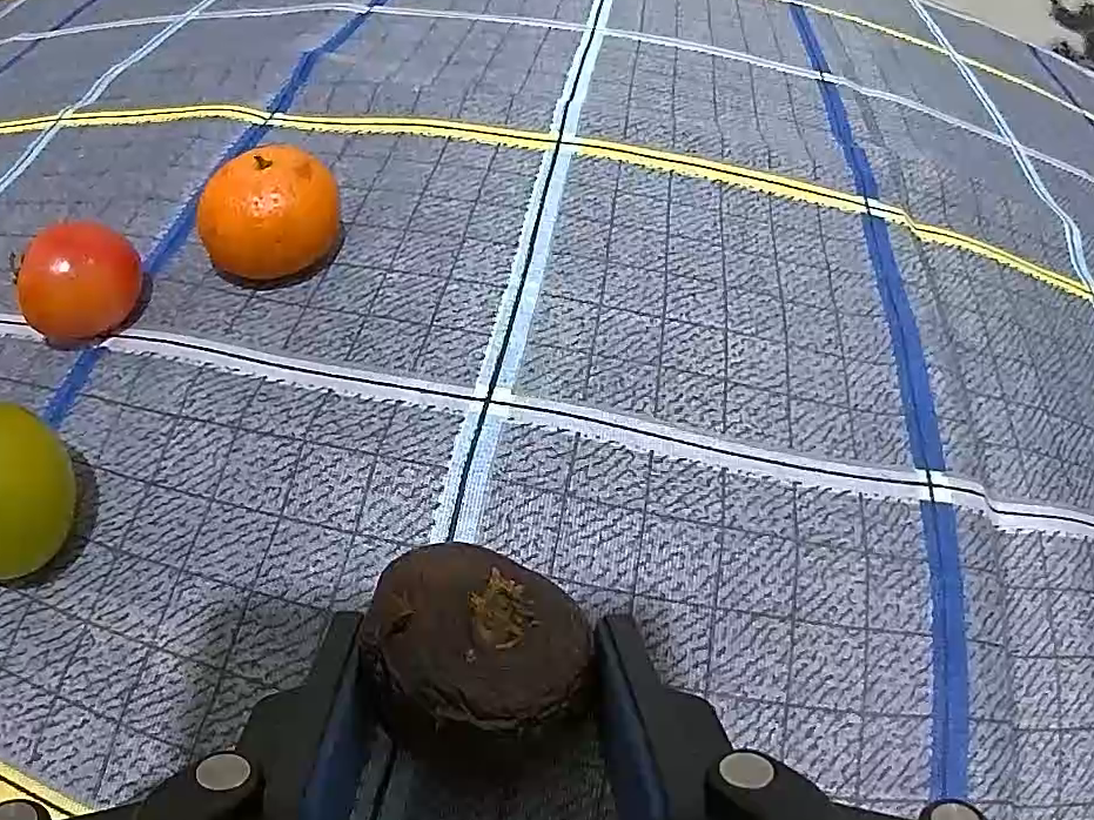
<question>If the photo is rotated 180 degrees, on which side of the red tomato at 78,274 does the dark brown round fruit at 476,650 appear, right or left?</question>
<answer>Left</answer>
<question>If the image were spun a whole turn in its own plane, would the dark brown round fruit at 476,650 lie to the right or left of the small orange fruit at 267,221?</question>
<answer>Right</answer>
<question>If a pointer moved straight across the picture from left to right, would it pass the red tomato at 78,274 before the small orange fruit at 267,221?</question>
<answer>Yes</answer>
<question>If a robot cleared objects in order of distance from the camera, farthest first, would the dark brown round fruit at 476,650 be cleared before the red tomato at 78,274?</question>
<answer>No</answer>
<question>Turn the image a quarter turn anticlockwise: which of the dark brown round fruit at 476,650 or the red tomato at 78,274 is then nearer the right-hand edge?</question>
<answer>The dark brown round fruit</answer>
